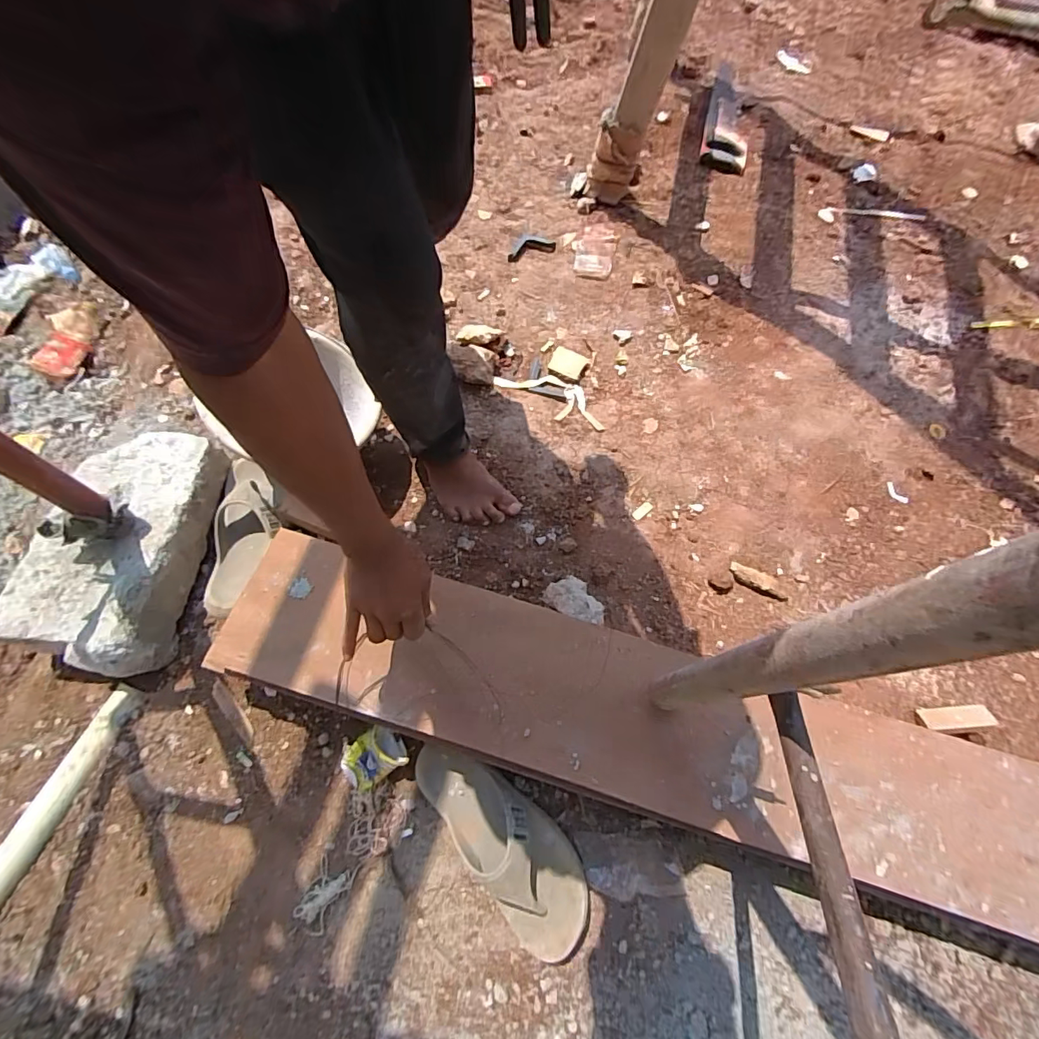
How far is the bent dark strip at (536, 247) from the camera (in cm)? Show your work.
Endpoints: (508, 256), (556, 245)
True size ≈ 11.4 cm
Apparent size = √((556 - 508)² + (256 - 245)²) = 49 px
Focal length ≈ 500 px
Depth = focal length · true size / apparent size = 500 · 11.4 / 49 = 116.3 cm
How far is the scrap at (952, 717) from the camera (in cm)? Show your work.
Endpoints: (919, 723), (995, 717)
True size ≈ 11.4 cm
Apparent size = √((995 - 919)² + (723 - 717)²) = 76 px
Depth = focal length · true size / apparent size = 500 · 11.4 / 76 = 75.0 cm
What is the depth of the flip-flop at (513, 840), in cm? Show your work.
Endpoints: (428, 742), (576, 952)
True size ≈ 34.1 cm
Apparent size = √((576 - 428)² + (952 - 742)²) = 257 px
Depth = focal length · true size / apparent size = 500 · 34.1 / 257 = 66.3 cm
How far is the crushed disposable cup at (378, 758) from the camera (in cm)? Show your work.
Endpoints: (344, 777), (400, 737)
True size ≈ 9.9 cm
Apparent size = √((400 - 344)² + (777 - 737)²) = 69 px
Depth = focal length · true size / apparent size = 500 · 9.9 / 69 = 71.7 cm
